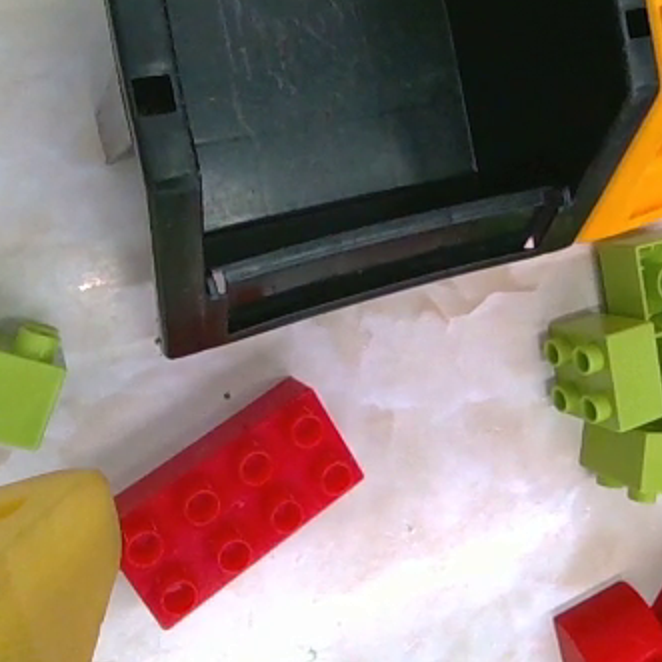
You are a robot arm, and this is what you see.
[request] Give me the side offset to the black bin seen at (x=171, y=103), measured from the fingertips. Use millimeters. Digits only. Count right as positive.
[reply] -45
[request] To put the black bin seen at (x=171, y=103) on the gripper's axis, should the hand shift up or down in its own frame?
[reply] up
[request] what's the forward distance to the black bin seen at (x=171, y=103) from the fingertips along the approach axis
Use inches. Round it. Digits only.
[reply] 3
